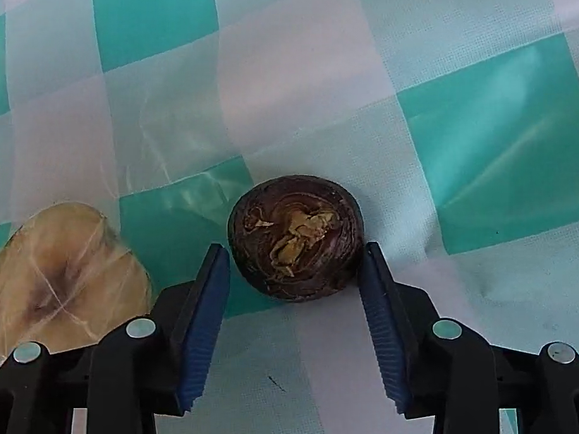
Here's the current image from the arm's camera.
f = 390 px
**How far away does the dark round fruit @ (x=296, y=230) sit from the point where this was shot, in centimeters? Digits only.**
10.6

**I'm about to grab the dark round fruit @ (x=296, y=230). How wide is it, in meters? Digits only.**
0.040

